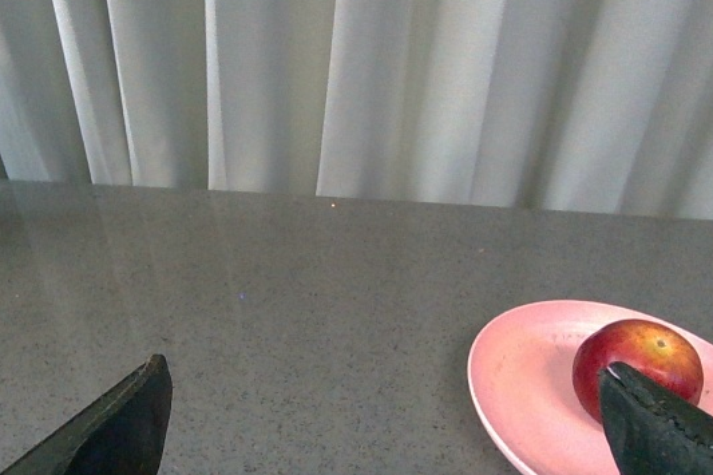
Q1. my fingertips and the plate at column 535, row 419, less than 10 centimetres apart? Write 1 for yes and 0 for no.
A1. 0

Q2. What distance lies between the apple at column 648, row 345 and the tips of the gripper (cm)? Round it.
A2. The fingertips are 34 centimetres from the apple at column 648, row 345.

